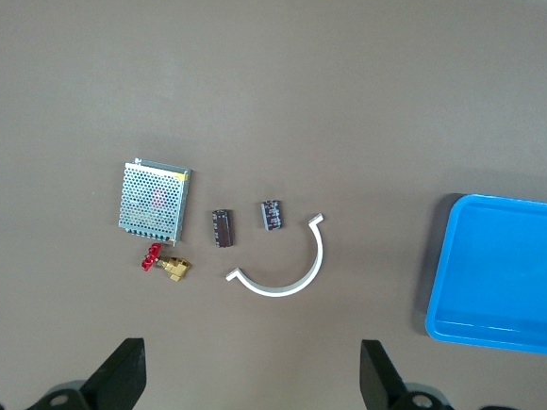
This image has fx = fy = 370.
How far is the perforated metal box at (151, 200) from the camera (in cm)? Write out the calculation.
Physical span ≈ 10.5 cm
Edges: (121, 196), (184, 206)
Span in the image = √((184 - 121)² + (206 - 196)²) = 64 px
Depth = focal length · physical span / span in the image = 370 · 10.5 / 64 = 60.7 cm
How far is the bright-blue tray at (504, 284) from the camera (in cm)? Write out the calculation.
Physical span ≈ 26.3 cm
Edges: (498, 347), (517, 200)
Span in the image = √((517 - 498)² + (347 - 200)²) = 148 px
Depth = focal length · physical span / span in the image = 370 · 26.3 / 148 = 65.8 cm
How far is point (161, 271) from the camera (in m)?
0.66
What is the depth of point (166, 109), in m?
0.60
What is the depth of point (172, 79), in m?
0.59
